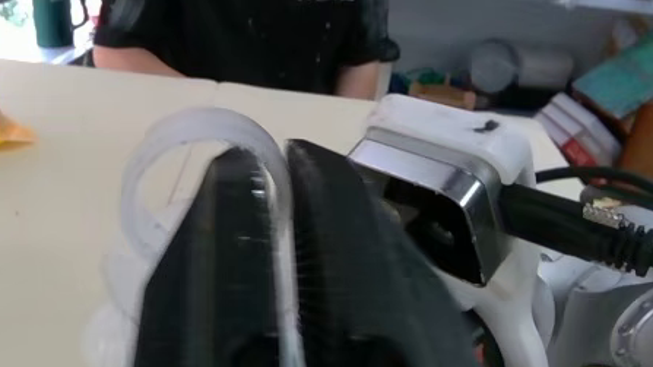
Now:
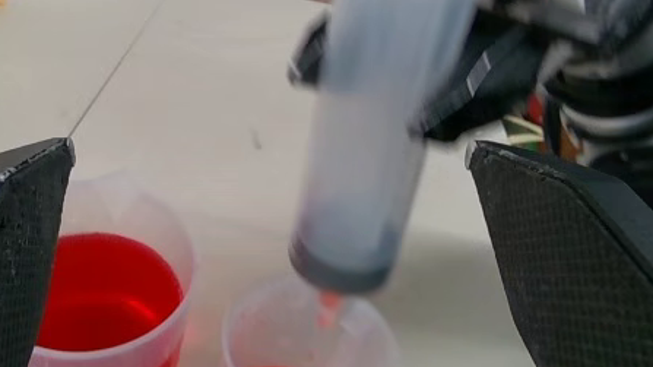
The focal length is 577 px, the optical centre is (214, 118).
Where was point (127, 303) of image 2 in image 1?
out of view
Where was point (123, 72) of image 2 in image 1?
[174, 211]
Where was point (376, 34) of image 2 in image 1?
out of view
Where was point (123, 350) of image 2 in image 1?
out of view
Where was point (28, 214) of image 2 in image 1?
on the gripper
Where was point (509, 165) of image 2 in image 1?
on the gripper
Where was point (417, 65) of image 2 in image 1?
out of view
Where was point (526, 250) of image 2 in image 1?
on the gripper
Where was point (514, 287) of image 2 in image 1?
on the gripper
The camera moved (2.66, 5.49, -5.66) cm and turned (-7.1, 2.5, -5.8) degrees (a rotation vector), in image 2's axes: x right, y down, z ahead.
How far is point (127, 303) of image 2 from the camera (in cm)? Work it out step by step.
In image 1: out of view, so can't triangulate
Depth ~ 26.1 cm
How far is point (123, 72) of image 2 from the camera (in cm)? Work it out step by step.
In image 1: (174, 211)
Lens distortion: small
Corrected for the turn = (174, 211) rotated by (7.1, -2.5, 5.8) degrees = (144, 133)
Parallax in y = 133 - 72 = 61 px
Pixels from centre = 133 - 118 = 15 px
Depth = (focal length * move down - pixels from centre * move ahead) / parallax = (577 * 5.49 - 15 * (-5.66)) / 61 = (3167.73 - (-84.9)) / 61 = 3252.63 / 61 = 53.3 cm
